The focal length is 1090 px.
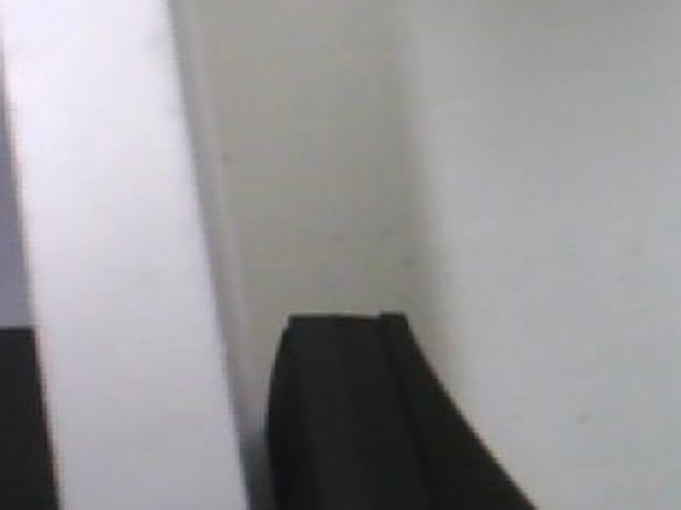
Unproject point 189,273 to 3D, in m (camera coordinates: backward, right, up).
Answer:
(-0.090, -0.012, -0.002)

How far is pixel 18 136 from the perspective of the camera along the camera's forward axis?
8.9 centimetres

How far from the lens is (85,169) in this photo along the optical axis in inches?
3.51

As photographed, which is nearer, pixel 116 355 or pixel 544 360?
pixel 116 355

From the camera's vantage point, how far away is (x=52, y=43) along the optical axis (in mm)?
89

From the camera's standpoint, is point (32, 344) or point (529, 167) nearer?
point (32, 344)

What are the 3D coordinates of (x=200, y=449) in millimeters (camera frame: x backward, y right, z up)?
(-88, -11, -15)

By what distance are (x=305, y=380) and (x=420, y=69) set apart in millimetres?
224

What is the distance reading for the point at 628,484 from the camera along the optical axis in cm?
31.7

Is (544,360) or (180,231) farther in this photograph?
(544,360)

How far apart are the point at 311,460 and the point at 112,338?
2.0 cm

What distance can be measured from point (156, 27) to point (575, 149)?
0.806ft

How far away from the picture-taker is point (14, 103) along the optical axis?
8.8cm

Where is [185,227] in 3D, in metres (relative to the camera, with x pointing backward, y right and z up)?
(-0.090, -0.013, 0.002)

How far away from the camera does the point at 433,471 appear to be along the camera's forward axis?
9.5 cm

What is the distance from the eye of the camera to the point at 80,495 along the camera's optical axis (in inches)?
3.34

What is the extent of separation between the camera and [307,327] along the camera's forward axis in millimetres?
110

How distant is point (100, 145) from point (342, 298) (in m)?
0.219

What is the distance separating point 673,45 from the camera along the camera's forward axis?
0.331m

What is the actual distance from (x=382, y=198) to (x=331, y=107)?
30mm

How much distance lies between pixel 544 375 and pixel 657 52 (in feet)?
0.326
